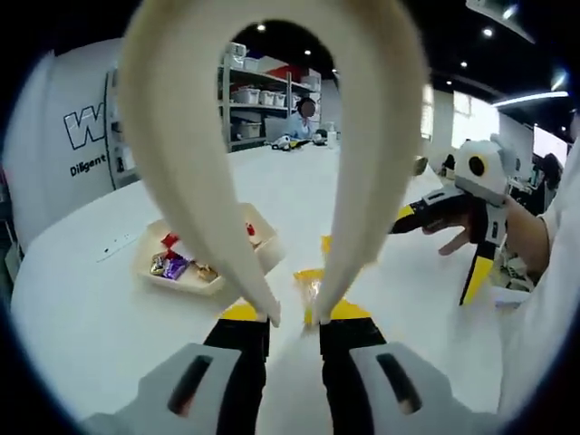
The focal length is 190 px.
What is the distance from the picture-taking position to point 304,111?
202.3 cm

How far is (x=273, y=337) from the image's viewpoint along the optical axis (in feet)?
0.467

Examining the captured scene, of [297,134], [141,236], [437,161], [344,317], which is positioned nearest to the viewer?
[344,317]

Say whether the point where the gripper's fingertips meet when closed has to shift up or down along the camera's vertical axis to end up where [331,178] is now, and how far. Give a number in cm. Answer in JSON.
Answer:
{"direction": "up", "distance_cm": 16.7}

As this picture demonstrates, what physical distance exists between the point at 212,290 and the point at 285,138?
3.652 feet

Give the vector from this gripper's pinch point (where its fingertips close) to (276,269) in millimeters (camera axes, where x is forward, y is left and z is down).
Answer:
(99, 18, 12)

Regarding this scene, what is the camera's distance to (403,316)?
0.498ft

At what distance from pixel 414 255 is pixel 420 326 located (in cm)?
12.6

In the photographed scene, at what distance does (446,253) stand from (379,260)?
108 millimetres

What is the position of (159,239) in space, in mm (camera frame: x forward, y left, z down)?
(247, 212, 35)

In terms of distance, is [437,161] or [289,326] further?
[437,161]

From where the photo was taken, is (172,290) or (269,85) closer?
(172,290)

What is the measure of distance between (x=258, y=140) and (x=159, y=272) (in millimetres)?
2771

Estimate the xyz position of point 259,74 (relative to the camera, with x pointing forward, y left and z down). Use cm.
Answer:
(230.3, 52.8, -218.4)

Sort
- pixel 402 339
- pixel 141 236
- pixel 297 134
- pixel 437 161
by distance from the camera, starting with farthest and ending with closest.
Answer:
1. pixel 437 161
2. pixel 297 134
3. pixel 141 236
4. pixel 402 339

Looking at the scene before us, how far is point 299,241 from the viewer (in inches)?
10.86

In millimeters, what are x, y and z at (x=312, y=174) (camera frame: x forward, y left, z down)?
(607, -59, -139)

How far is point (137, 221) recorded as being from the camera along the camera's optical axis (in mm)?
321

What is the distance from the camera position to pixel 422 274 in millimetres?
202

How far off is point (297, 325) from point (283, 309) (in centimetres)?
2.4

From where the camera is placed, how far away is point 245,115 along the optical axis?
2621mm

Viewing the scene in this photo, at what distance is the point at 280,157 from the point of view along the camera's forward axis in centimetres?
90.7

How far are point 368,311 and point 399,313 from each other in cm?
3.5

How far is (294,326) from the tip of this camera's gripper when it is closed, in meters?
0.056

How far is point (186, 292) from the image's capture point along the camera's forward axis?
18.0cm

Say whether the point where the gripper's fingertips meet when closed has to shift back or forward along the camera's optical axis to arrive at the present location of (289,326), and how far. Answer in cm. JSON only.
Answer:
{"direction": "forward", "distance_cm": 2.9}

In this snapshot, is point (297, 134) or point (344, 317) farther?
point (297, 134)
